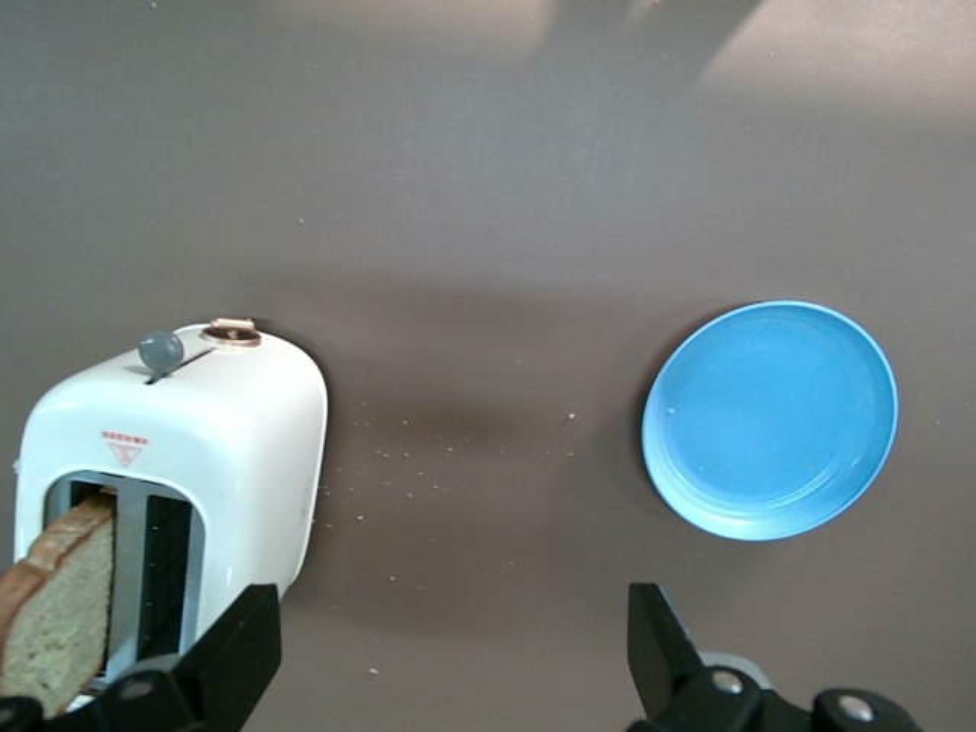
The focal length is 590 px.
1. What's the blue plate's width, in centimetres? A rough figure will do. Don't use digits.
Twenty centimetres
2. Estimate the real-world distance between the blue plate @ (x=770, y=420) and the toaster @ (x=185, y=481). Use centimetres. A rough figure will do. Don't use digits.
Forty-two centimetres
3. What depth does the camera see the blue plate at, in centimetres? A rough figure will do. Don't use digits.
Forty-eight centimetres
